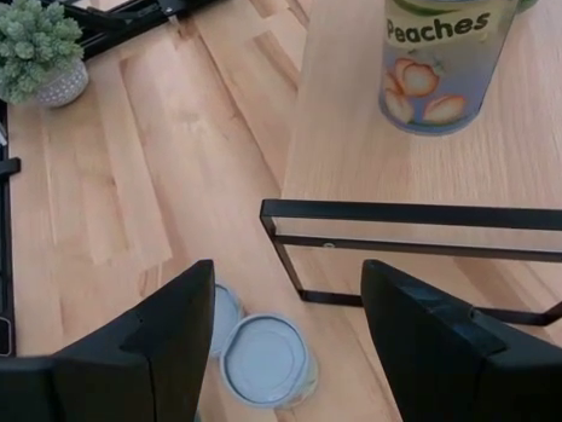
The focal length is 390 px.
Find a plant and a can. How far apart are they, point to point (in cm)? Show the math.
Plant: at (22, 41), depth ≈ 49.6 cm
Can: at (448, 23), depth ≈ 19.1 cm
Difference in the image plane ≈ 41.2 cm
Depth difference = 49.6 - 19.1 = 30.5 cm
Straight-line distance = √(difference in the image plane² + depth difference²) = √(41.2² + 30.5²) = 51.3 cm
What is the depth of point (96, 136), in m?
0.550
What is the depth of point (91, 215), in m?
0.484
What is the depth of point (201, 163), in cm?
48.3
